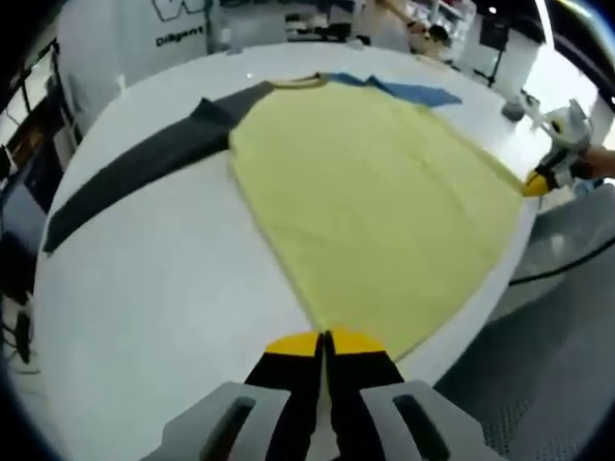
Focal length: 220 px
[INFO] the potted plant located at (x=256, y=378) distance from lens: Not in view.
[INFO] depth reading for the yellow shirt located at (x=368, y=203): 0.182 m.
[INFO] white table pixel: (x=159, y=295)
